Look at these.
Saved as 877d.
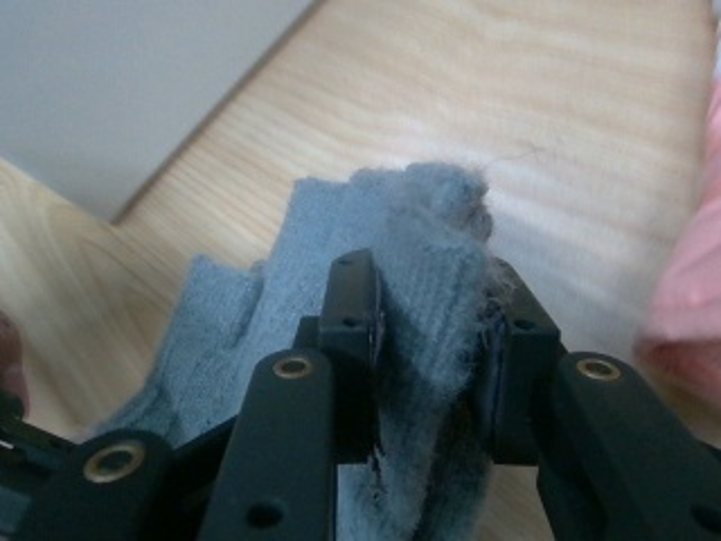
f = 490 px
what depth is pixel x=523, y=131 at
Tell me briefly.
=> Close to 7.1 inches.
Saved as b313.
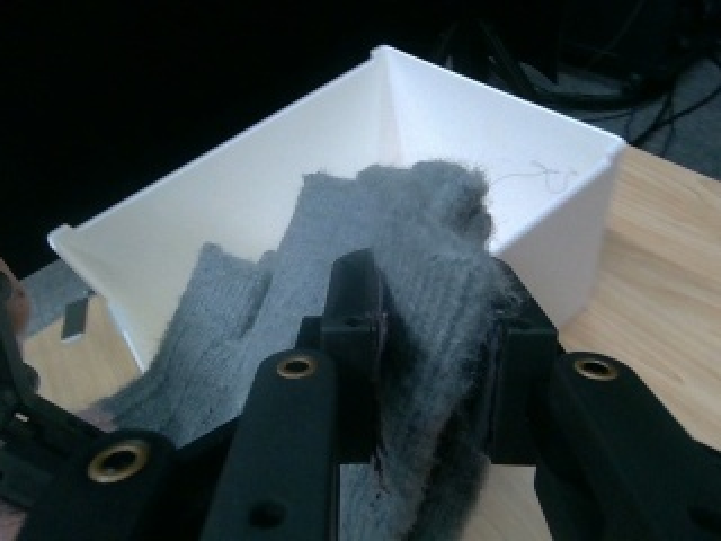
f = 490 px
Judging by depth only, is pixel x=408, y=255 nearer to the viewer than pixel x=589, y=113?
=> yes
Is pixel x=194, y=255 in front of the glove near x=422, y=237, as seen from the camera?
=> no
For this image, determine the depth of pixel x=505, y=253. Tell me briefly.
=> Maybe 9.5 inches.
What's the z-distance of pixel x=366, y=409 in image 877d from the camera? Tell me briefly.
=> About 3.1 inches.
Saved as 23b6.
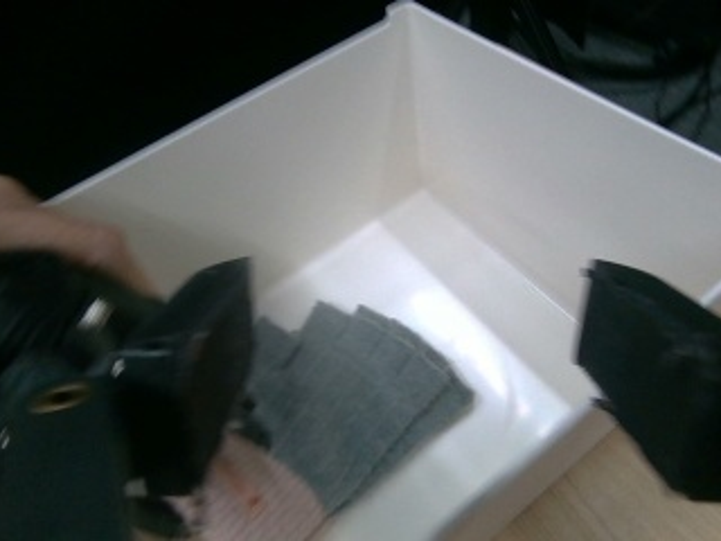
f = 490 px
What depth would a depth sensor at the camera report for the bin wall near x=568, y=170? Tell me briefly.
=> The camera is 9.5 inches from the bin wall near x=568, y=170.
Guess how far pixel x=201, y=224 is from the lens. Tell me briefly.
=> Around 10.9 inches.
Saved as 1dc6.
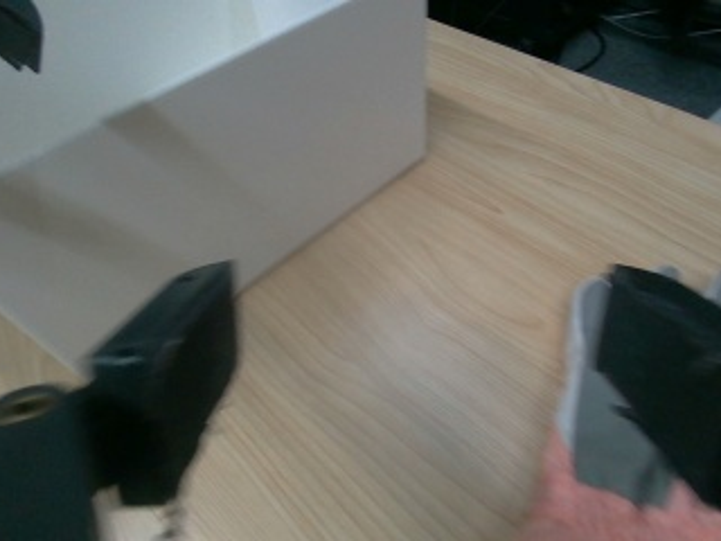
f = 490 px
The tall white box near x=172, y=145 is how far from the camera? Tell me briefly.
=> About 9.1 inches from the camera.
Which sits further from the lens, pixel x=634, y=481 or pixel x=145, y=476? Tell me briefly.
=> That would be pixel x=634, y=481.
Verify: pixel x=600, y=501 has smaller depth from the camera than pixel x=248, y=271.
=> yes
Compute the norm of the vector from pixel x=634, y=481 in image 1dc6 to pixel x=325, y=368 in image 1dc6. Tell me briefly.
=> Best guess: 6.2 inches.
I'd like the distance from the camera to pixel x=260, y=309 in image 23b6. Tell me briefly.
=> About 13.0 inches.
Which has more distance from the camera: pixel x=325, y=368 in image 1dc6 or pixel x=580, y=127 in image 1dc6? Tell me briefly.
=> Pixel x=580, y=127 in image 1dc6 is more distant.
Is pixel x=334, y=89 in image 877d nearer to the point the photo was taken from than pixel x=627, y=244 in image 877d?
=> no
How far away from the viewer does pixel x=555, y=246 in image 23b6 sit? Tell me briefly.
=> The camera is 11.1 inches from pixel x=555, y=246 in image 23b6.
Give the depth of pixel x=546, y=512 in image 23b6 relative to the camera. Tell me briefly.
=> Estimated at 9.6 inches.
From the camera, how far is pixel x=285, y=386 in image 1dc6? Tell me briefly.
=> Approximately 10.8 inches.
